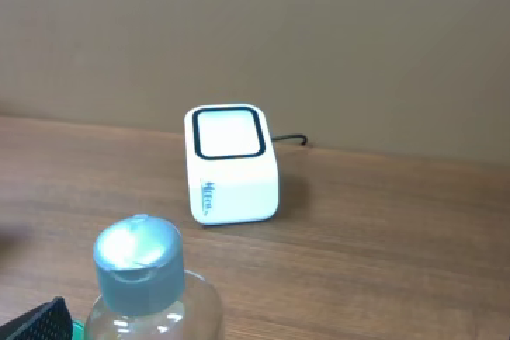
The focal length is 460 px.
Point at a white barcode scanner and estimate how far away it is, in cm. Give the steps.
Location: (231, 159)
Edges: (187, 167), (275, 160)
Size in the image = √((275 − 187)² + (167 − 160)²) = 88 px
Actual size ≈ 9.0 cm
Depth = focal length × actual size ÷ size in the image = 460 × 9.0 ÷ 88 = 47.0 cm
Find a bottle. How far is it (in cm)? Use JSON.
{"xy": [152, 333], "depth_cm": 16.9}
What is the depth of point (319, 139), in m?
0.65
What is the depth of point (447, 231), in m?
0.47
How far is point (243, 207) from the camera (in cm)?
46.7
